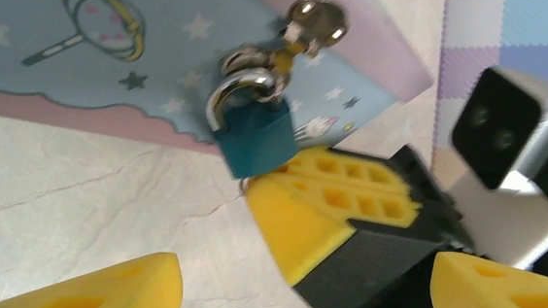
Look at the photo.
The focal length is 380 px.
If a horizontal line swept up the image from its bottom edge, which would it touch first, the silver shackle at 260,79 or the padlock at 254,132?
the padlock
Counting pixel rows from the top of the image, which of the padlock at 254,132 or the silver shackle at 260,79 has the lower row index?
the silver shackle
